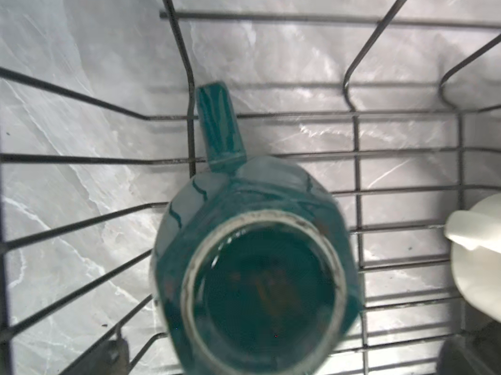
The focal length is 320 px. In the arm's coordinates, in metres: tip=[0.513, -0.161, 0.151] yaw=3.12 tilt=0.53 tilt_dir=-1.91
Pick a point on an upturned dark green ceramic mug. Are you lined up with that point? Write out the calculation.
Upturned dark green ceramic mug: at (255, 284)
Where the gripper would land: (279, 361)
Offset right in the picture ≈ -0.007 m
Offset up in the picture ≈ 0.023 m
Picture right, in the arm's axes = (cos(yaw), sin(yaw)) = (cos(3.12), sin(3.12)) = (-1.000, 0.022)
Picture up, in the arm's axes = (-sin(yaw), cos(yaw)) = (-0.022, -1.000)
Move = offset right × picture right + offset up × picture up = -0.007 × (-1.000, 0.022) + 0.023 × (-0.022, -1.000) = (0.006, -0.023) m
Target = tip + move = (0.513, -0.161) + (0.006, -0.023) = (0.519, -0.184) m
Distance to move = √(0.006² + (-0.023)²) = 0.024 m
Lined up (within 0.02 m)? 0.024 ≥ 0.02, so no
